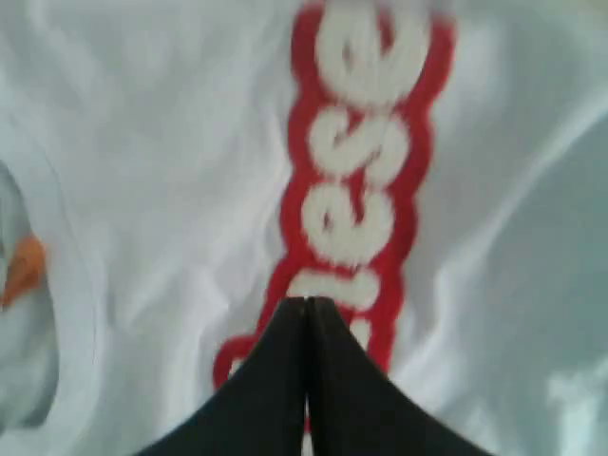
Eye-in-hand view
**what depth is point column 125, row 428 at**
Looks like 263 mm.

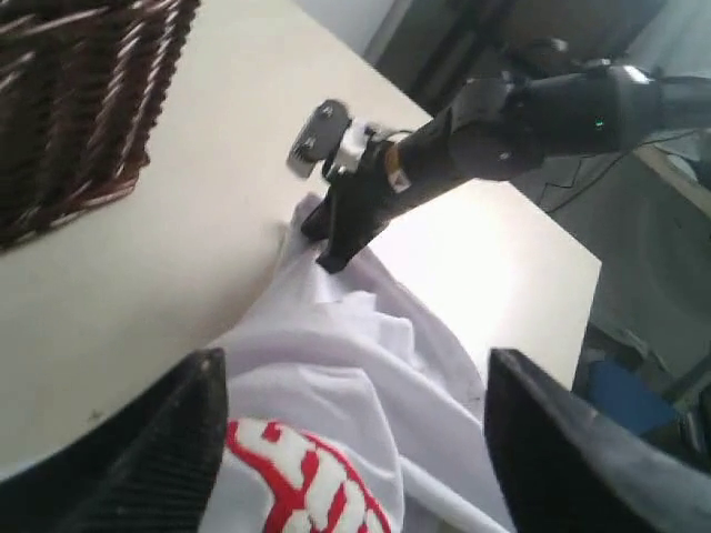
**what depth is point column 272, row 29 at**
Looks like 825 mm.

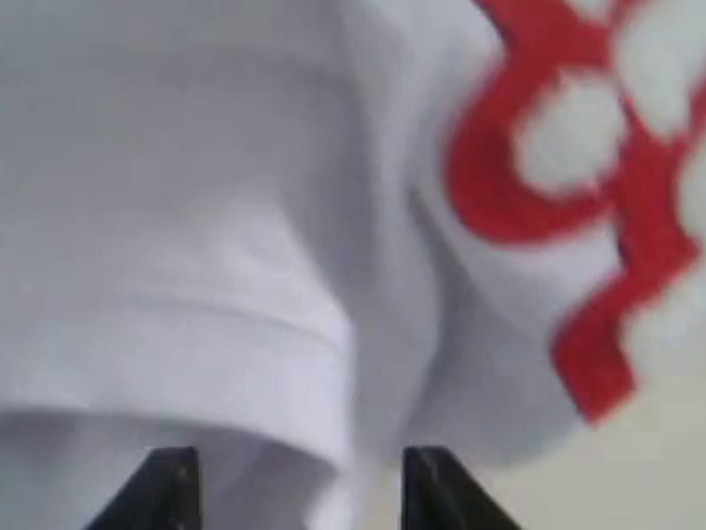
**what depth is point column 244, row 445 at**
Looks like 201 mm.

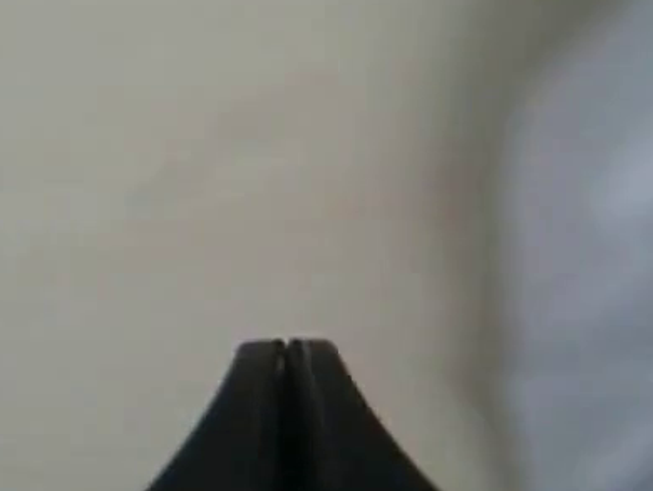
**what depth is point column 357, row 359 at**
Looks like 219 mm.

